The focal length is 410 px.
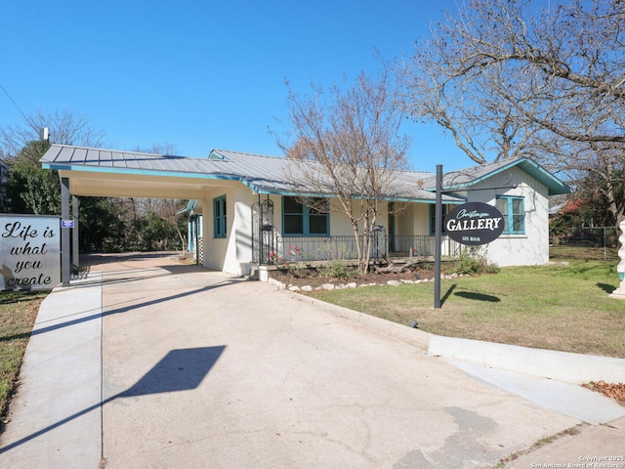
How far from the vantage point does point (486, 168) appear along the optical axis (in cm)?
1627

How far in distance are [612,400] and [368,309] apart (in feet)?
13.1

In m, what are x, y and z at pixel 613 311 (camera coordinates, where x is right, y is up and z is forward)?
(5.37, -1.37, 7.22)

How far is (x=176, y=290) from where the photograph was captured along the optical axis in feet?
33.2

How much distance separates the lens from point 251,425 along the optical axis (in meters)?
3.44

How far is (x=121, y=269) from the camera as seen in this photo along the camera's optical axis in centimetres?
1605

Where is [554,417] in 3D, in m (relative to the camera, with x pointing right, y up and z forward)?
(2.21, -1.67, 3.70)

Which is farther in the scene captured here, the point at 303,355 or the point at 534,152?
the point at 534,152

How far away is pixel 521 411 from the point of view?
3805 mm

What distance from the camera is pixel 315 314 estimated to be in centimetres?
763

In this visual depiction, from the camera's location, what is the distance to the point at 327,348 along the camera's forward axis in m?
5.62

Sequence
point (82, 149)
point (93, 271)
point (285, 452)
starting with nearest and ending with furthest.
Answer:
point (285, 452)
point (82, 149)
point (93, 271)

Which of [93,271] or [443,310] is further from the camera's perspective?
[93,271]

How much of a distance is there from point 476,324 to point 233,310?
173 inches

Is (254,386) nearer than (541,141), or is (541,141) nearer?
(254,386)

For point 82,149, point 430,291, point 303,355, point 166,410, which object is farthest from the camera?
point 82,149

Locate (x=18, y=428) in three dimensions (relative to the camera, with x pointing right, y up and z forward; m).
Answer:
(-2.44, -1.61, 3.36)

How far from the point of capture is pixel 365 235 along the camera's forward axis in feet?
40.3

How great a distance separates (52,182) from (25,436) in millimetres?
20802

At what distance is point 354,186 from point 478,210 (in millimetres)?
4555

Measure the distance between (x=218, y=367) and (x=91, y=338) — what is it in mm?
2374

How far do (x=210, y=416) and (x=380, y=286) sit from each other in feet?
23.9

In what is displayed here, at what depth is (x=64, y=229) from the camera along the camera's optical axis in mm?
10547
